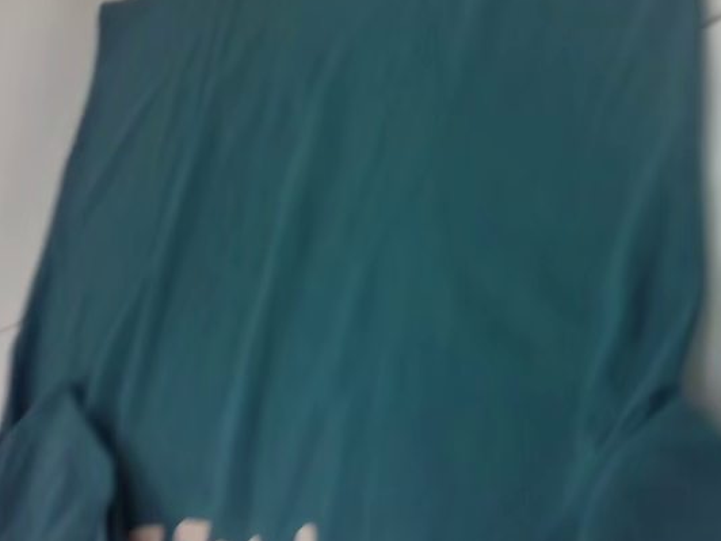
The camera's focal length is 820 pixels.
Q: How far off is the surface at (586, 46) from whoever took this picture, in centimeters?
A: 37.6 cm.
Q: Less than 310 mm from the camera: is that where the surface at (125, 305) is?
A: No.
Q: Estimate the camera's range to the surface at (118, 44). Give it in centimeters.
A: 72.8 cm.
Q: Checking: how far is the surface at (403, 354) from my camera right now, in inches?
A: 14.9 in.
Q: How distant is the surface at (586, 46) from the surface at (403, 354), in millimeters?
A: 165 mm.
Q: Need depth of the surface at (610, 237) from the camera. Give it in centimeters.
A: 32.9 cm.
